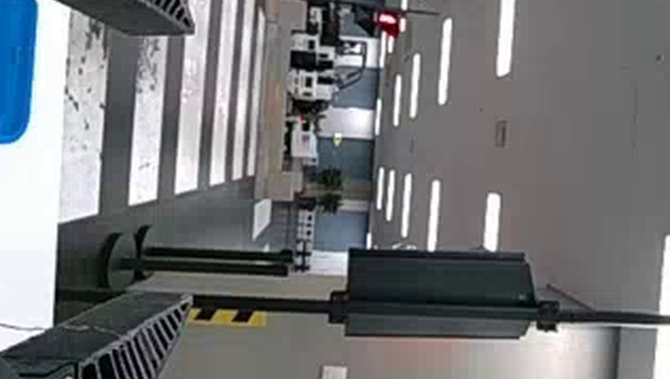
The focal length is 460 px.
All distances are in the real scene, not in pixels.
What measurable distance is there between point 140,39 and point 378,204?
336.45 inches

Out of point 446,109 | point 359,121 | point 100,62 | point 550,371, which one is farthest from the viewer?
point 359,121

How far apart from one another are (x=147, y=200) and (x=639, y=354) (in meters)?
2.704

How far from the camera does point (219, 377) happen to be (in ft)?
7.692

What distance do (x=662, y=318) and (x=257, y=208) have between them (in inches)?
204.91

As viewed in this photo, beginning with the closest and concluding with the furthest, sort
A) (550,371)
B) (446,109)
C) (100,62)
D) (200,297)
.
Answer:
(200,297)
(100,62)
(550,371)
(446,109)

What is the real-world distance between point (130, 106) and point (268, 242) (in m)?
5.281

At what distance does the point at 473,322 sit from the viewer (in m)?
1.635

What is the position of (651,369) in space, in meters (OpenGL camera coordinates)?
(1.497, -0.852, -2.123)

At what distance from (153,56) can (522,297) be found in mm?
2227

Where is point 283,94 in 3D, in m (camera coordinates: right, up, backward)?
(-0.724, 1.354, -6.460)

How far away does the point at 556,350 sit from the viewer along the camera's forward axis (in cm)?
234.8

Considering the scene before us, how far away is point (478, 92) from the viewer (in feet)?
15.724

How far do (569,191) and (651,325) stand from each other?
1.449m

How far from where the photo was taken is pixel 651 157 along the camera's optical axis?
2157 millimetres

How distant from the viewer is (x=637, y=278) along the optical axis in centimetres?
225.2

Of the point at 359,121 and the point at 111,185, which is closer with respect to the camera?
the point at 111,185

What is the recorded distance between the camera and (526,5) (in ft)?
12.071

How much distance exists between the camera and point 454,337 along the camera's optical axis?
1730 millimetres

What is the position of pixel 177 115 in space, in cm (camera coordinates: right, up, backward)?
(-102.3, 48.7, -301.6)

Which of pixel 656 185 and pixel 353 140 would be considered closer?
pixel 656 185

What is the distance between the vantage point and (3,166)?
18.20 inches

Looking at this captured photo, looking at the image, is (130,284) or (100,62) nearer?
(100,62)
